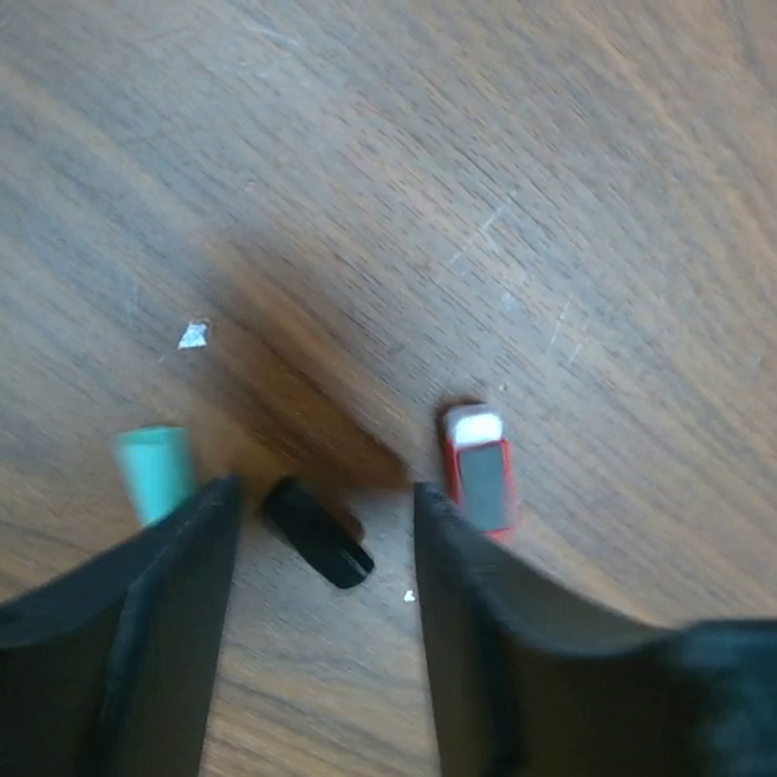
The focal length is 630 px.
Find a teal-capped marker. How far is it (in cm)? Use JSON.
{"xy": [151, 454], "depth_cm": 14.8}
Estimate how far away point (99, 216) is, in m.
0.14
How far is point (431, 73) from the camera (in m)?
0.13
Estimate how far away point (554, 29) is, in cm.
13.4
